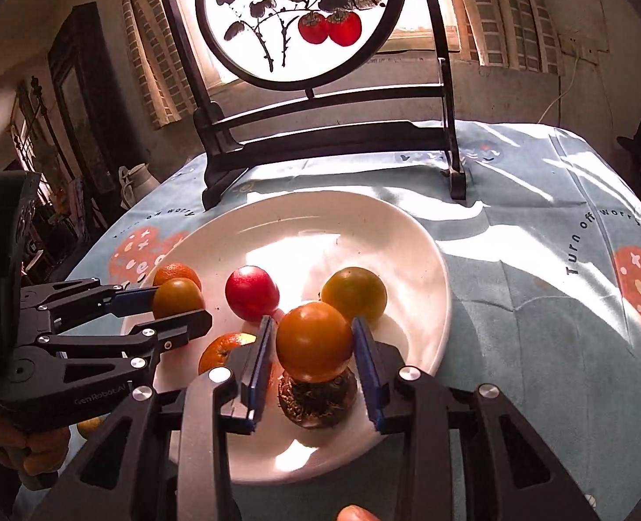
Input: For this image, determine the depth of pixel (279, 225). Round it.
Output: About 0.28 m.
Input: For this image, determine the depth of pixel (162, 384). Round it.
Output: About 0.16 m.
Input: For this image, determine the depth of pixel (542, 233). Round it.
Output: About 0.18 m.
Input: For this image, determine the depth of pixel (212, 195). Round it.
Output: About 0.38 m.
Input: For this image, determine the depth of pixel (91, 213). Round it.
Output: About 1.37 m.
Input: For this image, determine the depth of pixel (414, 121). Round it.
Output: About 0.81 m.
